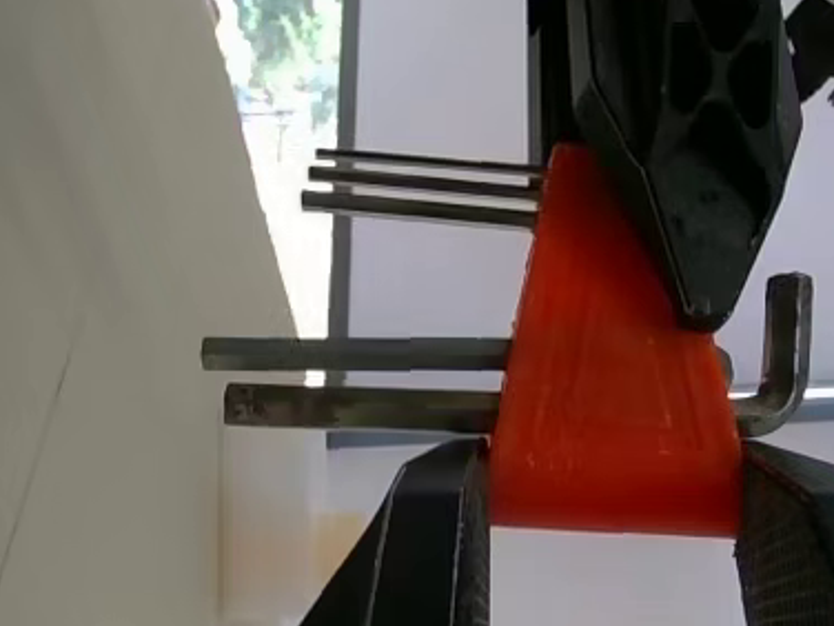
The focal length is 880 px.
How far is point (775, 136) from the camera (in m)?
0.101
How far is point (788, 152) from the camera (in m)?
0.103
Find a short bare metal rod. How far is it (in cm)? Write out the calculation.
Position in the image: (222, 354)
Endpoints: (202, 355), (506, 355)
Size in pixels = 506 - 202 = 304 px
Real size ≈ 3.8 cm
Depth = focal length · real size / size in pixels = 880 · 3.8 / 304 = 11.0 cm
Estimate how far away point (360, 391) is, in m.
0.110
